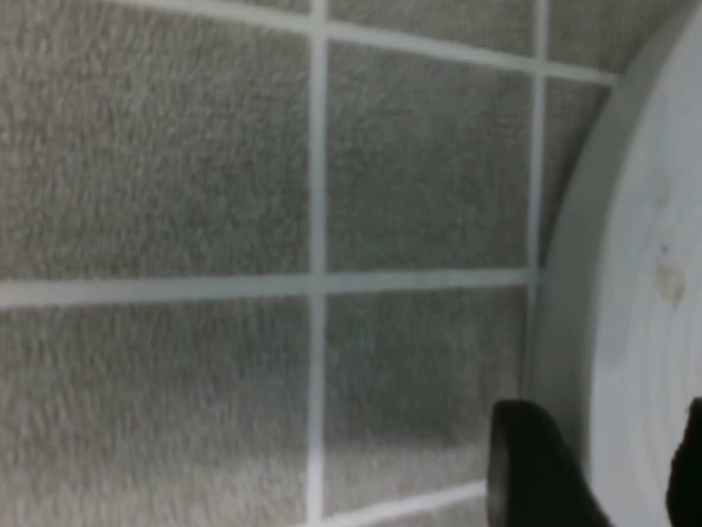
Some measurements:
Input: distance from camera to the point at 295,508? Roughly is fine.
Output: 12 cm
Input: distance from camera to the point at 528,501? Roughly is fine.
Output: 8 cm
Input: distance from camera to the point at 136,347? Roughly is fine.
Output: 10 cm
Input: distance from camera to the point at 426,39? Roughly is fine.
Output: 13 cm
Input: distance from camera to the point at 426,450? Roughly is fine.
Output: 13 cm
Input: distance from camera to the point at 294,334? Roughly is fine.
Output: 12 cm
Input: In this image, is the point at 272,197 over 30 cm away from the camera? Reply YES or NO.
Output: NO
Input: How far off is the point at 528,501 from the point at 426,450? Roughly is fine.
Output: 5 cm
